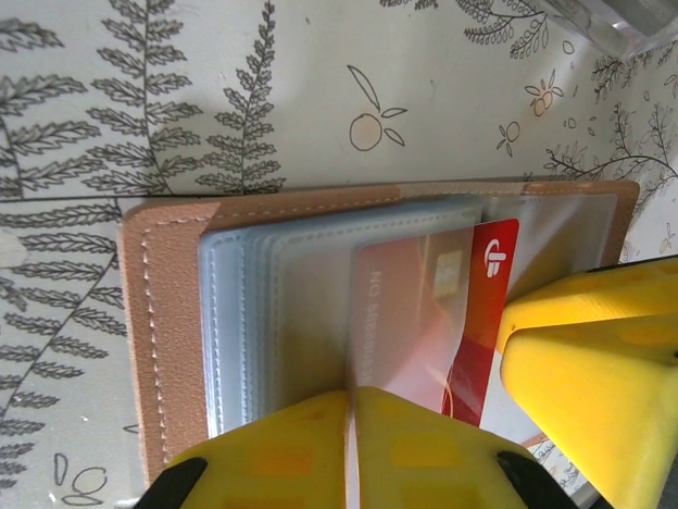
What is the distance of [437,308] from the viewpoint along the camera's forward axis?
0.342 feet

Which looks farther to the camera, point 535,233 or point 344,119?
point 535,233

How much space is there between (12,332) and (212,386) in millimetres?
34

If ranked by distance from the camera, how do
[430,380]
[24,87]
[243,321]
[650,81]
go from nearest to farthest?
1. [24,87]
2. [243,321]
3. [430,380]
4. [650,81]

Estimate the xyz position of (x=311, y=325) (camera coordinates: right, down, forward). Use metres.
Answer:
(-0.005, 0.014, 0.084)

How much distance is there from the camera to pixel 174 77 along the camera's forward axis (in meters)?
0.067

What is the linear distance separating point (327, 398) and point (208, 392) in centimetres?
2.3

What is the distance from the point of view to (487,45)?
10.3 centimetres

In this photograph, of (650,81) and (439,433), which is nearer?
(439,433)

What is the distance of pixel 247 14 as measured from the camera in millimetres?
70

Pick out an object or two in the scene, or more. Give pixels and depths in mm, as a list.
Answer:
- white emblem [493,253]: 109 mm

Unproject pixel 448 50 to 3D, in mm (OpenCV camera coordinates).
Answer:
(25, -47, 96)

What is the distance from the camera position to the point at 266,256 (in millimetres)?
74

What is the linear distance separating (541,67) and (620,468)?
0.101m

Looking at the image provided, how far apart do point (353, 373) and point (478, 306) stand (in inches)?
1.64

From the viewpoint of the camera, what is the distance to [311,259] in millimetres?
79

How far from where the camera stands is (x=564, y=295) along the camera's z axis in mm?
121

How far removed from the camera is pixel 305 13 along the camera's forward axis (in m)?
0.076
